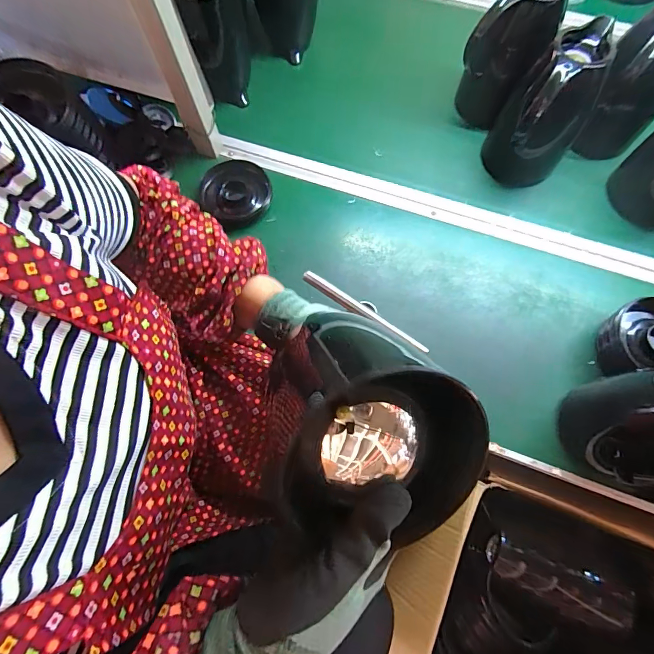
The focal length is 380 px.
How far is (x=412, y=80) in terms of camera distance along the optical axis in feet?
2.557

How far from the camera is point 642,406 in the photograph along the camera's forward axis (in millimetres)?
420

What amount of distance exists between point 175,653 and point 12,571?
0.099m

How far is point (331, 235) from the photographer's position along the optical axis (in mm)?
634

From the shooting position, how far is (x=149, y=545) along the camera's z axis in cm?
27.2

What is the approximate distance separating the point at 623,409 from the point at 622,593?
307 millimetres

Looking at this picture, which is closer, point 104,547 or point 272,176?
point 104,547

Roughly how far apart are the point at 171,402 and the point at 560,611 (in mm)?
604

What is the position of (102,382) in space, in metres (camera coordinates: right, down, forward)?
(-0.155, 0.038, 0.260)

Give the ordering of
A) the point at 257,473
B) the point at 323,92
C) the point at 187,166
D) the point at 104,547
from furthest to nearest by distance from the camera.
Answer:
the point at 323,92, the point at 187,166, the point at 257,473, the point at 104,547

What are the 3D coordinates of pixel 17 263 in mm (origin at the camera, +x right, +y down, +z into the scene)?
(-175, -36, 214)

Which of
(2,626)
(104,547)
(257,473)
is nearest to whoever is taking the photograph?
(2,626)

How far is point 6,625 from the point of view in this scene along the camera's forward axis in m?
0.191

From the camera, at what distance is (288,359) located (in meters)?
0.346

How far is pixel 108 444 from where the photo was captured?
25.7 centimetres

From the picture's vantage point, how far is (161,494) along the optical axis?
291 millimetres

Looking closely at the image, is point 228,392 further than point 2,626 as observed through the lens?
Yes

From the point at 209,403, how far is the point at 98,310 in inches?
8.08

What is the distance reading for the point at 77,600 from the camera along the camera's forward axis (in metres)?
0.222

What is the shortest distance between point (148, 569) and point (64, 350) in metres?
0.173

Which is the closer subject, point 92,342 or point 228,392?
point 92,342

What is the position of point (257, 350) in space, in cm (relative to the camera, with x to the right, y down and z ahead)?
(-9.3, 3.2, 50.6)
